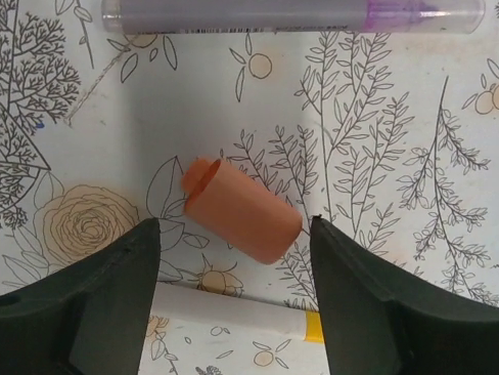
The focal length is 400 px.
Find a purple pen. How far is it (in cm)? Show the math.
Pixel: (289, 10)
Edges: (101, 12), (484, 11)
Size in the image = sqrt((484 - 101)^2 + (12 - 11)^2) = 383 px
Physical size ≈ 12.9 cm
Distance = focal length * physical size / size in the image = 400 * 12.9 / 383 = 13.5 cm
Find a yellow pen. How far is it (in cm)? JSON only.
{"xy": [238, 313], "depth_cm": 17.4}
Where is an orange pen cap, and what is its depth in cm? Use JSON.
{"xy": [239, 212], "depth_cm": 13.8}
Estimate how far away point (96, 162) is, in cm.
14.5
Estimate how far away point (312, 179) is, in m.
0.155
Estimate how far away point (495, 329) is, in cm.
4.5
